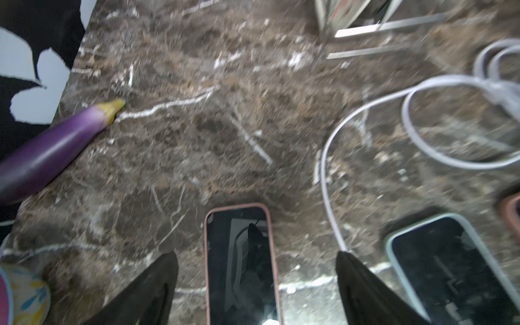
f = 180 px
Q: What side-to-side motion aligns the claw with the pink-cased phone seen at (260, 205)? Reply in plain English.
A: For the fingers to line up with the pink-cased phone seen at (260, 205), the hand should shift 0.6 centimetres right.
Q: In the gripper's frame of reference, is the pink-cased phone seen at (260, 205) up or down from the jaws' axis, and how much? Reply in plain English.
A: In the end effector's frame, the vertical correction needed to align with the pink-cased phone seen at (260, 205) is 4.9 centimetres down.
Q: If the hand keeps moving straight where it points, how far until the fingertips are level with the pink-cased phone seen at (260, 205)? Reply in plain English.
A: The gripper's remaining advance to be level with the pink-cased phone seen at (260, 205) is 9.7 centimetres.
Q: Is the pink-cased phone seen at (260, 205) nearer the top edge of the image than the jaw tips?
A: Yes.
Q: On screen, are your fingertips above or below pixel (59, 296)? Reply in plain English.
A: The fingertips appear above pixel (59, 296) in the image.
